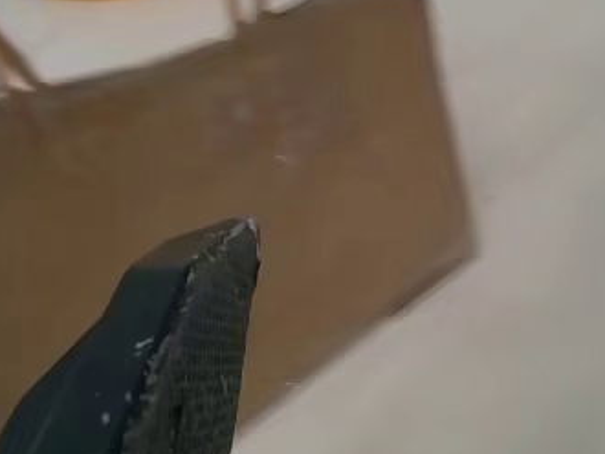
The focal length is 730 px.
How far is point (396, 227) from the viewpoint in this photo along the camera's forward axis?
0.297 m

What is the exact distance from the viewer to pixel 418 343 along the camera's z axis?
30.3 centimetres

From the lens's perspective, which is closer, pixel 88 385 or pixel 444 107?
pixel 88 385

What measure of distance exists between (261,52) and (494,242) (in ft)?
0.502

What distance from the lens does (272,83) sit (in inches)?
9.77

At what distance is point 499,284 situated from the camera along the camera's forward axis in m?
0.316

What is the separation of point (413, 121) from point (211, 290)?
0.213 meters

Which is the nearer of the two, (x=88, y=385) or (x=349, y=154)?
(x=88, y=385)

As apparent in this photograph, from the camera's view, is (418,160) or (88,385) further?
(418,160)

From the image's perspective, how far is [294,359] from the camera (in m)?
0.291

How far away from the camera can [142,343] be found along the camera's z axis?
7.1 cm

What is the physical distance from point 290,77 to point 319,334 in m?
0.104

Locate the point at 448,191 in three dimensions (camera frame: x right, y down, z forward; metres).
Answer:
(0.062, -0.015, 0.305)

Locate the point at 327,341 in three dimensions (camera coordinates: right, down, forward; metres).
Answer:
(0.011, 0.046, 0.297)

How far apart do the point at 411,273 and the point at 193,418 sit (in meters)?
0.238

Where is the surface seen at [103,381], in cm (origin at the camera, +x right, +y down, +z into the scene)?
(-1.7, 1.4, 6.8)

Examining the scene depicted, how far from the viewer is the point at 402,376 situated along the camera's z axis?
0.963ft

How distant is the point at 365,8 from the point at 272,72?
0.045 meters

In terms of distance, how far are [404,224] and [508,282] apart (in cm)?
5.9

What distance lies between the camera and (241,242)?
0.322 feet

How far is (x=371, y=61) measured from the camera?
267mm
